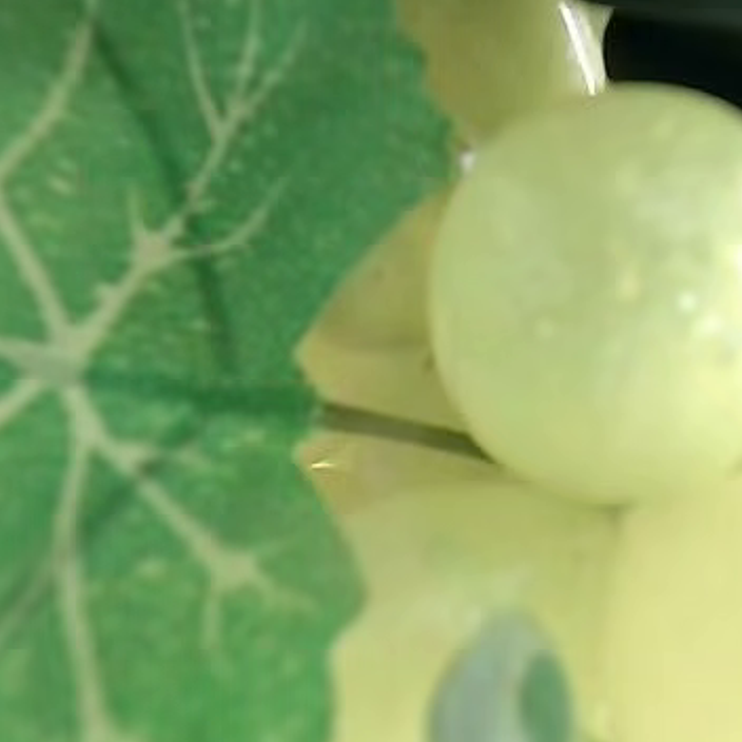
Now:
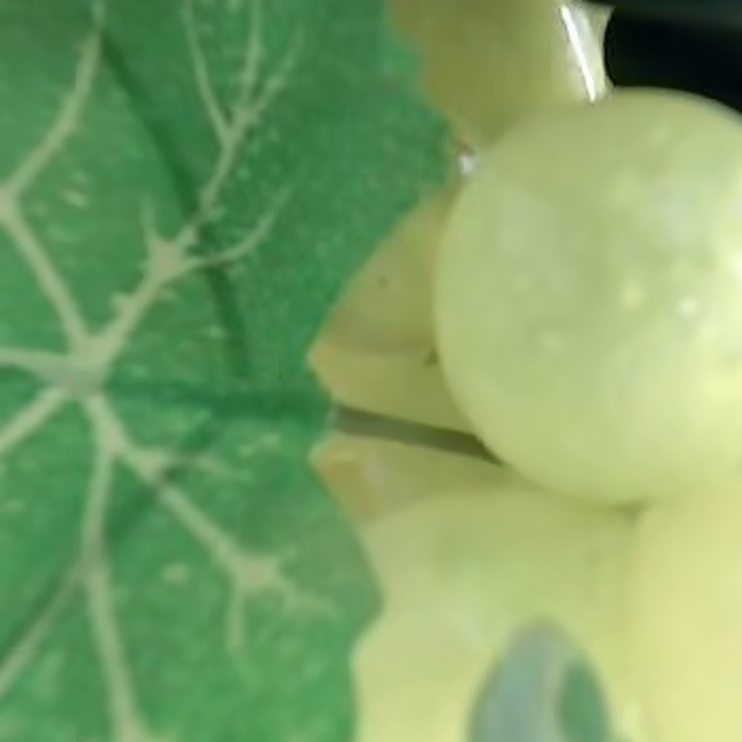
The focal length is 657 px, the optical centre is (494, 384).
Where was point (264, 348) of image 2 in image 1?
moved
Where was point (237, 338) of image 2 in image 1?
moved
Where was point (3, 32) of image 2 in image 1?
moved
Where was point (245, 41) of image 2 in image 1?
moved
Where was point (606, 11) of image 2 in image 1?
on the gripper
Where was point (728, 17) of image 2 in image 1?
on the gripper
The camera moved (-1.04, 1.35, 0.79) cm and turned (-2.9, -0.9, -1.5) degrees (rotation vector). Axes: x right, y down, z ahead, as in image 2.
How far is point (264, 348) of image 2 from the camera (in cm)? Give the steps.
Match in image 1: it moved, so can't triangulate
Depth ~ 5.7 cm
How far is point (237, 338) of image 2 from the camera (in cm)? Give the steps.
Match in image 1: it moved, so can't triangulate
Depth ~ 5.5 cm
